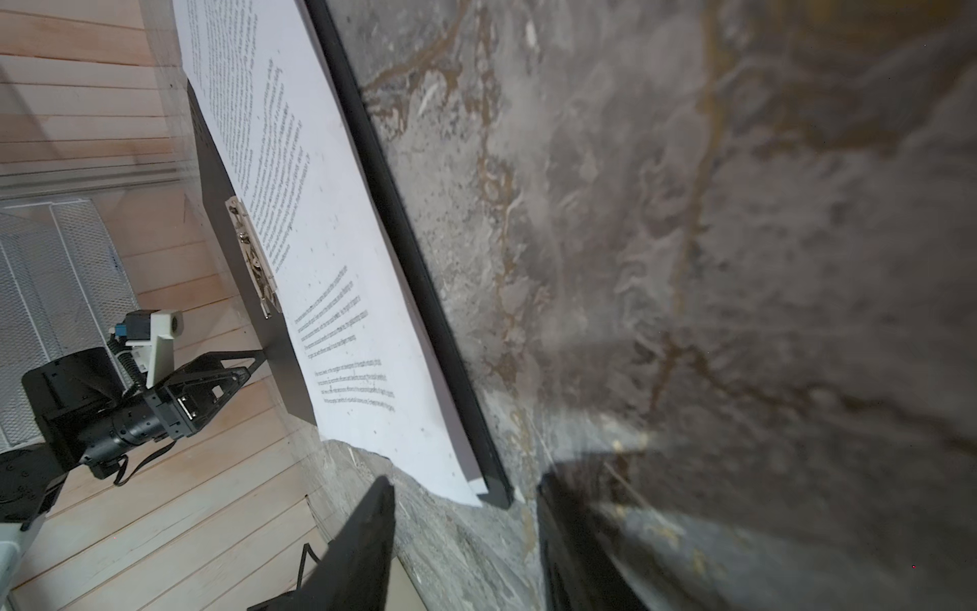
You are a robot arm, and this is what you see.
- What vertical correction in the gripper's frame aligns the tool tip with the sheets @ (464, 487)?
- 0.9 inches down
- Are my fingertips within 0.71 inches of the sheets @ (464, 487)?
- nope
